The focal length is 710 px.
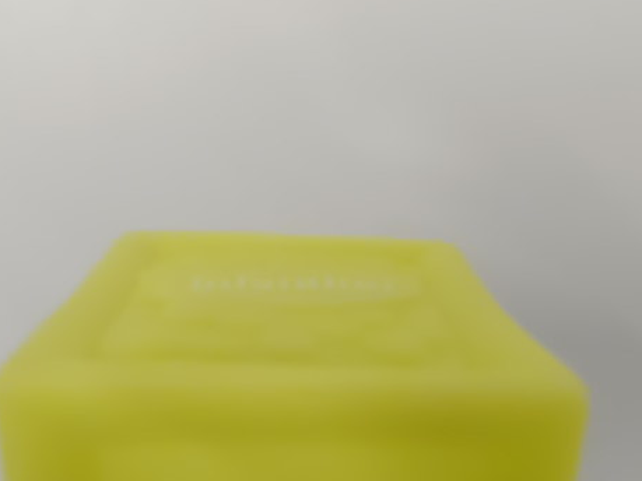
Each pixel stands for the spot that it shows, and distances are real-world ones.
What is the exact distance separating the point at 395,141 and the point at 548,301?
83 millimetres

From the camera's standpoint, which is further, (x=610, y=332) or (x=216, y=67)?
(x=610, y=332)

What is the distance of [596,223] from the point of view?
0.259m

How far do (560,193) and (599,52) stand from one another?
48mm

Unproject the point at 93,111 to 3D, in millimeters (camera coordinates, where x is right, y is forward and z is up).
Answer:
(-79, 245, 45)

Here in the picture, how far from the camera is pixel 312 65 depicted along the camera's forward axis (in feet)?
0.802

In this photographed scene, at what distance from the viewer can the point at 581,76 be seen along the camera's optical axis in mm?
248

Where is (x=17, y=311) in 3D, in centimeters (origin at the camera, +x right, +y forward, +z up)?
(-11.4, 26.0, -2.6)

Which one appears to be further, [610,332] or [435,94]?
[610,332]

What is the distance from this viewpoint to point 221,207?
0.254 m

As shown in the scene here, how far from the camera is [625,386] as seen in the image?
0.899 ft

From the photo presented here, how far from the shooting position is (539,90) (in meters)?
0.249

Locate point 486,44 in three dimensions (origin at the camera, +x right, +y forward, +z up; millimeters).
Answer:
(55, 245, 66)

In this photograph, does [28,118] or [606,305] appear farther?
[606,305]

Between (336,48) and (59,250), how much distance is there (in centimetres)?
12.3

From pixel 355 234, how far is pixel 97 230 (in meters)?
0.094

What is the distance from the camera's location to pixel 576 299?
0.873 feet

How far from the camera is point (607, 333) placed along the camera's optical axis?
0.269 meters

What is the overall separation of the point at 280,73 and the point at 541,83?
8.9 centimetres

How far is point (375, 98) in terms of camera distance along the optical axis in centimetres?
24.8

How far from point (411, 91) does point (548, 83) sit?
46mm
